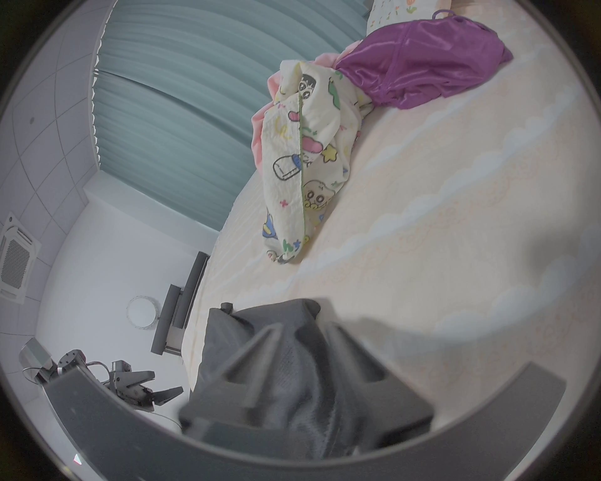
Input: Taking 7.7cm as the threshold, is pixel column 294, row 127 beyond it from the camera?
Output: yes
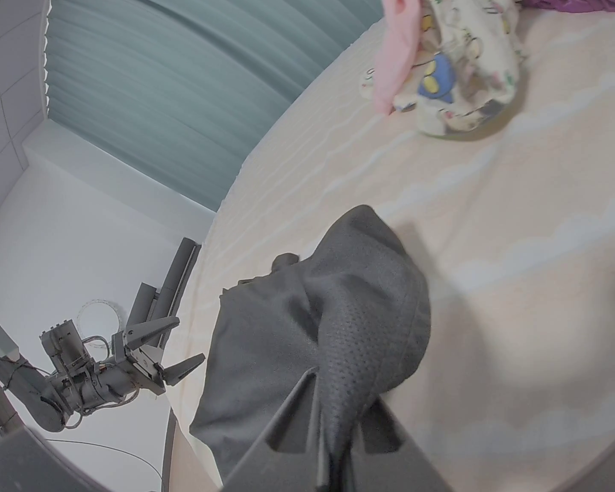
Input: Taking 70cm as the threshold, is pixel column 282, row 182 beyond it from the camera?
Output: no
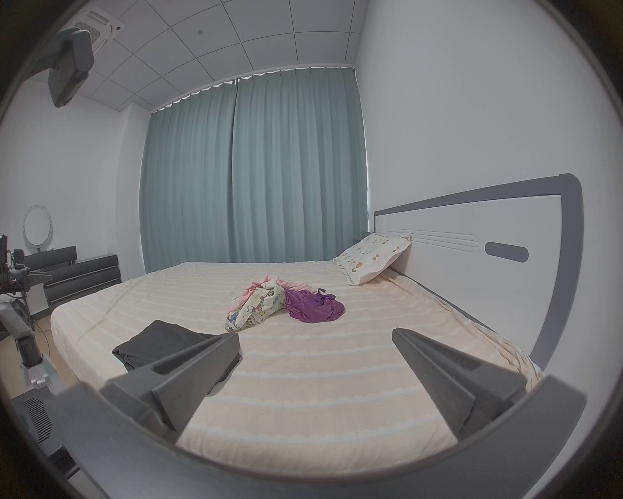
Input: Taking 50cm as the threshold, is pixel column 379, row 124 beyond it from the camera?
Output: yes
